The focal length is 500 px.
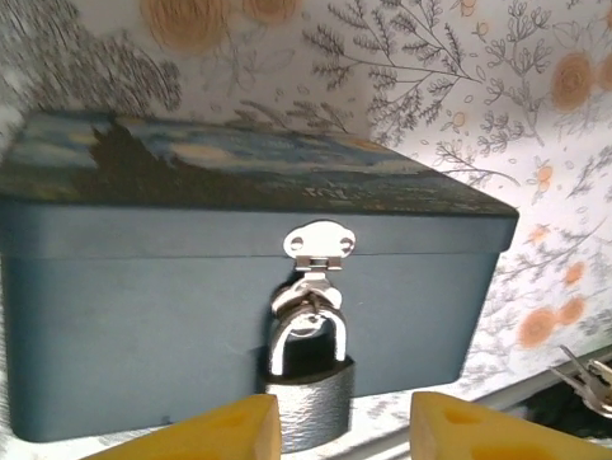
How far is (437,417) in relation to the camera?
77mm

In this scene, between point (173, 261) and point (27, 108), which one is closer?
point (173, 261)

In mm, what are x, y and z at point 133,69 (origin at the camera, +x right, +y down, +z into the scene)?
(-79, -74, 234)

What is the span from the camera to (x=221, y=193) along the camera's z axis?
5.71 inches

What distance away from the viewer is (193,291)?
0.144 meters

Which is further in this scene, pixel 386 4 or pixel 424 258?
pixel 386 4

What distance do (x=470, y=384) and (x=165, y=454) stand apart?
377 millimetres

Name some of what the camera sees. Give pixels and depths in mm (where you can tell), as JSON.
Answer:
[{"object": "small padlock", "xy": [307, 380], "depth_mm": 157}, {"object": "key ring", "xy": [587, 374]}]

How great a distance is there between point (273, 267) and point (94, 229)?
50 millimetres

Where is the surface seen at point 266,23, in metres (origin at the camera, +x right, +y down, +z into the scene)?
(-0.020, -0.102, 0.247)

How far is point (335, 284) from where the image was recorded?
0.161 meters

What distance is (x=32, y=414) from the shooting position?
14.1 cm

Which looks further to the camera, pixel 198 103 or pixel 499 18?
pixel 499 18

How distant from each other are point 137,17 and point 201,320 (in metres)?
0.152

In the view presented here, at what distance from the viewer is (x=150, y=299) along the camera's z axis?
140 mm

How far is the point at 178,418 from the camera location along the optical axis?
15.7 cm

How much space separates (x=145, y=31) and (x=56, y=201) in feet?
0.453

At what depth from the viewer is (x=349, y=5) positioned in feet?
0.850
